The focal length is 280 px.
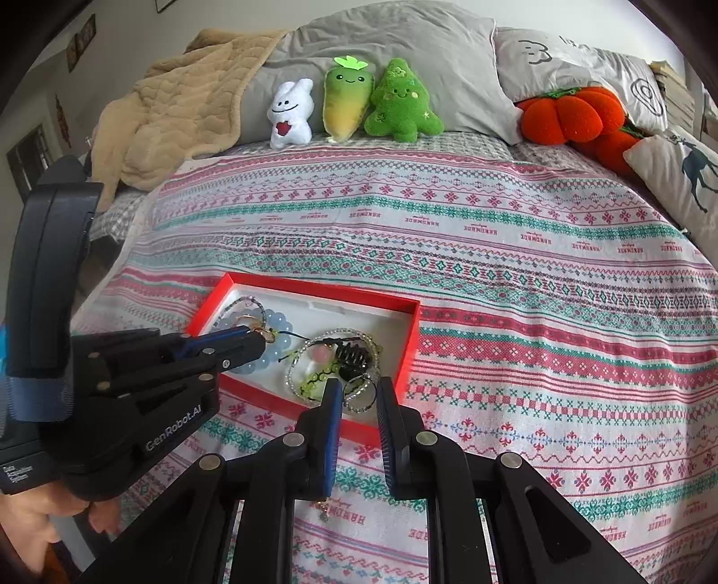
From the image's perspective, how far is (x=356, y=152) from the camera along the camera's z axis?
0.39m

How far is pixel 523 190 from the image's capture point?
30.2 cm

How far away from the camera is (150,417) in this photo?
0.231 ft

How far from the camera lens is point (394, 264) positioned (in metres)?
0.27

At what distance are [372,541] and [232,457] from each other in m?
0.12

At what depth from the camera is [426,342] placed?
0.735 feet

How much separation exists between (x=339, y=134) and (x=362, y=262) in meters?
0.42

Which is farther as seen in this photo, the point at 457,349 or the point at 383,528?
the point at 457,349

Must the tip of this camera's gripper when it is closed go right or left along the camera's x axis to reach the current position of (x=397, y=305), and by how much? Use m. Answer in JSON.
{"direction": "right", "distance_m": 0.025}

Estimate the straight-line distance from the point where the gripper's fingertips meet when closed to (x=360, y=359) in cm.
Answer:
4.5

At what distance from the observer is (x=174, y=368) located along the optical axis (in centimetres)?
10.5

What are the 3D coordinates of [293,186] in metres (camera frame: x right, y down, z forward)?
(-0.102, -0.200, 0.385)

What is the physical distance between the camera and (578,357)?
18.1 centimetres

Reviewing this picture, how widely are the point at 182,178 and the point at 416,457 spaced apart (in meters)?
0.70

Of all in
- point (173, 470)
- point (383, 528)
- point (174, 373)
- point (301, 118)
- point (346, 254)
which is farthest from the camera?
point (301, 118)

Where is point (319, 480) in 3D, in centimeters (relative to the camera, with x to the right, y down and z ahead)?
(-1.1, 4.5, 6.6)

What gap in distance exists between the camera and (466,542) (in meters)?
0.04

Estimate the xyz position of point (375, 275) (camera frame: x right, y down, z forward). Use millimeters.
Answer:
(15, -38, 256)

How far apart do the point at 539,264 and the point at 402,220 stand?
0.554 ft

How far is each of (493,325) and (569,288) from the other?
119 mm

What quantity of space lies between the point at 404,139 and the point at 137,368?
578 mm

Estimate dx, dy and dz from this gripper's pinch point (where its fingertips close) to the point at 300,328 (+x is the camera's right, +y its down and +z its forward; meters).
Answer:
(-0.046, -0.027, 0.078)

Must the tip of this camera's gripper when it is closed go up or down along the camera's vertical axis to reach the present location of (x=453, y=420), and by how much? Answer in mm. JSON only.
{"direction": "down", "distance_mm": 37}

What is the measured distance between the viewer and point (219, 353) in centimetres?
13.8

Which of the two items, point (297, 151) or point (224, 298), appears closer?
point (224, 298)

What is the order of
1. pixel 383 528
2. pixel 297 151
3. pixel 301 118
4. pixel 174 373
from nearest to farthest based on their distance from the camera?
pixel 174 373 < pixel 383 528 < pixel 297 151 < pixel 301 118
